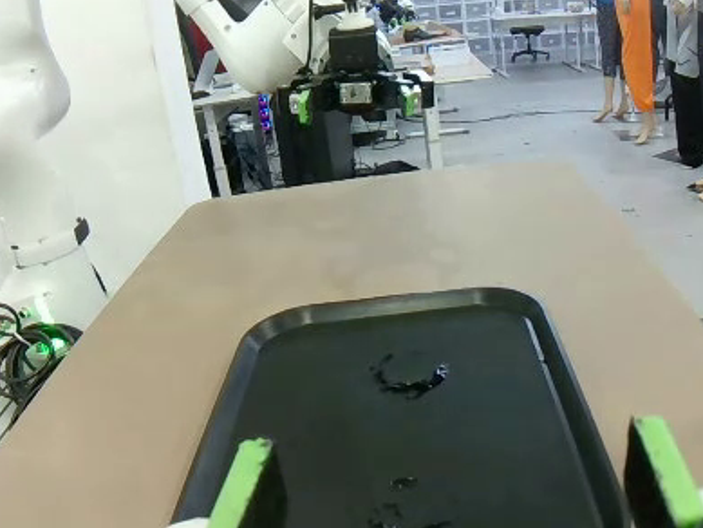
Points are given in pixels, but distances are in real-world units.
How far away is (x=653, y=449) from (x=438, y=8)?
19.057 ft

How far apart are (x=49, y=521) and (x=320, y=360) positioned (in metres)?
0.241

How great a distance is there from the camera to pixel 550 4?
17.567ft

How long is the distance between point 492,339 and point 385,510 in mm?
189

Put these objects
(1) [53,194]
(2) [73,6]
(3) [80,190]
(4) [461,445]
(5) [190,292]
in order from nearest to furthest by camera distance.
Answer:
(4) [461,445]
(5) [190,292]
(1) [53,194]
(2) [73,6]
(3) [80,190]

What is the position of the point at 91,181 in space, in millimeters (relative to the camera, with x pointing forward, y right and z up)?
(1920, -806, 247)

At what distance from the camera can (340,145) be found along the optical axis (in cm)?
307.0

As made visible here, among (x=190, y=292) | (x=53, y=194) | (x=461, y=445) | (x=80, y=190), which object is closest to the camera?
(x=461, y=445)

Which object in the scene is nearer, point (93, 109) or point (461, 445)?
point (461, 445)

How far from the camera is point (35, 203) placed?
31.72 inches

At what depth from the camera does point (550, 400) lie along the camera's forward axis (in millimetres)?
419

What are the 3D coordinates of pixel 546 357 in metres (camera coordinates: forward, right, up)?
(0.464, 0.142, -0.069)

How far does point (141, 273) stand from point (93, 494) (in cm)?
40.2

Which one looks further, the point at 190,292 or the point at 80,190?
the point at 80,190

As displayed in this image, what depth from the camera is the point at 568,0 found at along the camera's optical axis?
533.0cm

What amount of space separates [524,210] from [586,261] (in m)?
0.157

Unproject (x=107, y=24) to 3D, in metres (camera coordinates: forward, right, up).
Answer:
(1.756, -0.723, 0.691)

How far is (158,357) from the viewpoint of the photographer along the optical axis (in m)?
0.574

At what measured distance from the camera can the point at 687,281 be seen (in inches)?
89.67

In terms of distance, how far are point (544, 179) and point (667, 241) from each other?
2077 mm

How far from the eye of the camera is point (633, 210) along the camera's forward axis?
2.964m

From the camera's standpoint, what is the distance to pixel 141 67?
181.9cm

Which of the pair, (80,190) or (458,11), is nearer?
(80,190)
